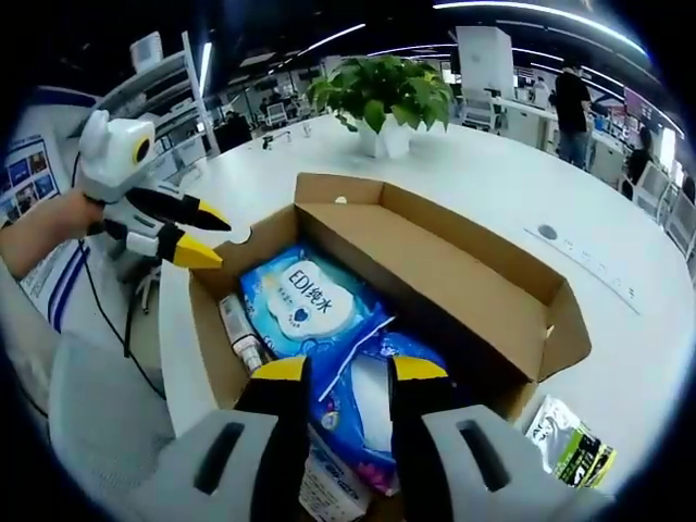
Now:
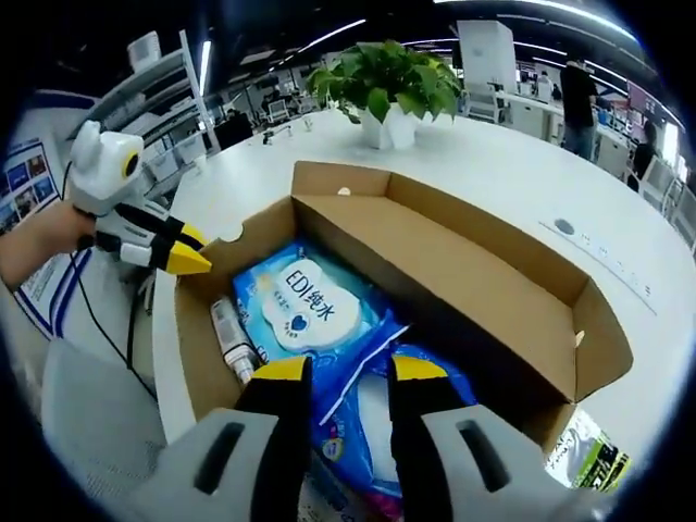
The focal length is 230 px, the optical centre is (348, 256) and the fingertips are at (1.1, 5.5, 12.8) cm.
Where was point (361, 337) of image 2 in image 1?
[354, 327]
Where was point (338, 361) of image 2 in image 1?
[335, 347]
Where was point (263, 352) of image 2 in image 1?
[269, 341]
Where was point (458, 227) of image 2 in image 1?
[444, 233]
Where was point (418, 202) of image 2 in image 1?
[408, 210]
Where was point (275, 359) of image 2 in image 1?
[279, 349]
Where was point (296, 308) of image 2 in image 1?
[298, 302]
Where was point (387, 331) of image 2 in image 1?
[376, 321]
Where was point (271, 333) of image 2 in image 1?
[276, 324]
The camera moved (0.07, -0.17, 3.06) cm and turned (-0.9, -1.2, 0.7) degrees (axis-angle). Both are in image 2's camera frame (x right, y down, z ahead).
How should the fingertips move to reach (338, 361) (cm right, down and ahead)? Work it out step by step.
Same point in image 1: (335, 347)
Lens distortion: too large to triangulate
Estimated depth ≈ 14.8 cm
Right of the camera ≈ -0.7 cm
Down from the camera ≈ 7.3 cm
From the fingertips = (right, down, depth) - fingertips = (-0.7, 7.3, 14.8) - (1.1, 5.5, 12.8) = (-1.8, 1.8, 2.0) cm
If I closed now, would that point be between the fingertips? no
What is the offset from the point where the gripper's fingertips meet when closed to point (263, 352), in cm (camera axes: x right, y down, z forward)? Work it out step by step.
Same point in image 1: (269, 341)
Lens distortion: too large to triangulate
Estimated depth ≈ 17.3 cm
Right of the camera ≈ -7.2 cm
Down from the camera ≈ 8.2 cm
From the fingertips = (right, down, depth) - fingertips = (-7.2, 8.2, 17.3) - (1.1, 5.5, 12.8) = (-8.3, 2.7, 4.5) cm
If I closed now, would that point be between the fingertips? no
